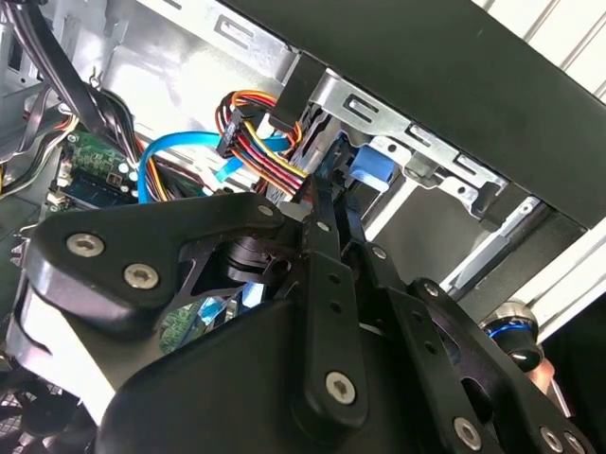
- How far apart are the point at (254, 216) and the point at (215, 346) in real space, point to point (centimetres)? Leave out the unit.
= 4.6
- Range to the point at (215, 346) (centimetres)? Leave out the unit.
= 6.7
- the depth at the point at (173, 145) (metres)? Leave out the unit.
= 0.179
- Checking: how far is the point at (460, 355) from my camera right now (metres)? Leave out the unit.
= 0.104
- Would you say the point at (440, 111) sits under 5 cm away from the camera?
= no
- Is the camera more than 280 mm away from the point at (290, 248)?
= no
